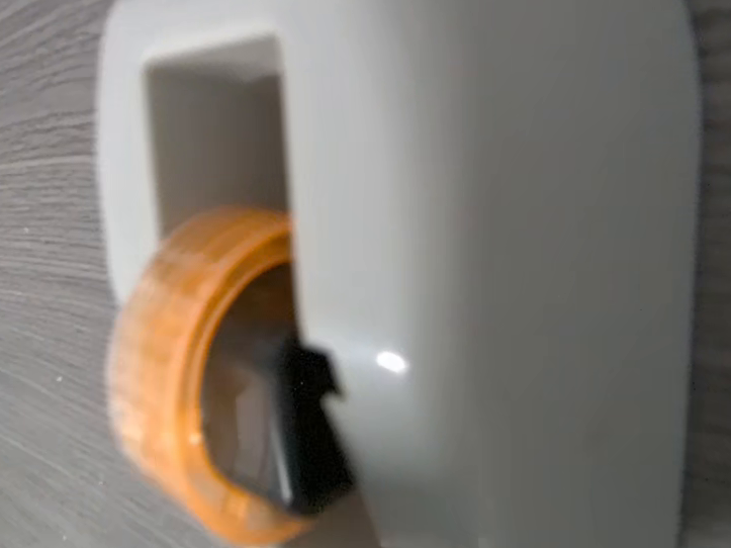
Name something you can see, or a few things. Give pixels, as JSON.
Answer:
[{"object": "tape dispenser", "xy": [520, 222]}]

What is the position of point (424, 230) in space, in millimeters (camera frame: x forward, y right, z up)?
(59, 4, 4)

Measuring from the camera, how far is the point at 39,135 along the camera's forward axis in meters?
0.20

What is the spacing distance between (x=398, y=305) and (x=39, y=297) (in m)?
0.19

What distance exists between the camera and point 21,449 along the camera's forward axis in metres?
0.25

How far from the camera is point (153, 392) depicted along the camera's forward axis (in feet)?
0.24

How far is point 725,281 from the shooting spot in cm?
9.2

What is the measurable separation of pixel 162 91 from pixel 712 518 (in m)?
0.09

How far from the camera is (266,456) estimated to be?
0.07m

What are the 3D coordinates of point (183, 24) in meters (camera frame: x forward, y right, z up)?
(0.070, -0.020, 0.025)

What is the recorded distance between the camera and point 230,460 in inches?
2.91

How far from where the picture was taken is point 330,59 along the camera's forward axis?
5.9 cm

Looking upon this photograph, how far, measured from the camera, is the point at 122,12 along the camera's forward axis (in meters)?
0.08
